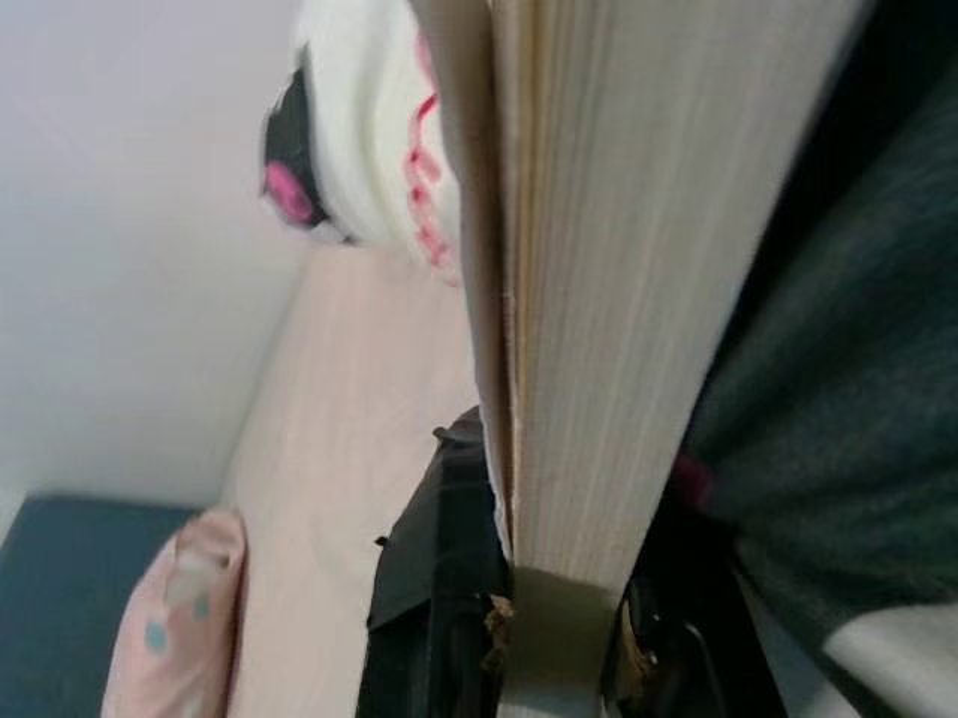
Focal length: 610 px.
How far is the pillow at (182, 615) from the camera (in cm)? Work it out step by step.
Physical size ~ 13.3 cm
Edge pixels: (126, 608), (233, 623)
Size in the image = sqrt((233 - 126)**2 + (623 - 608)**2) = 108 px
Depth = focal length * physical size / size in the image = 610 * 13.3 / 108 = 75.1 cm
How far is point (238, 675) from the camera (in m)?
0.702
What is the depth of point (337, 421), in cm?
52.8
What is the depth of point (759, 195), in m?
0.047
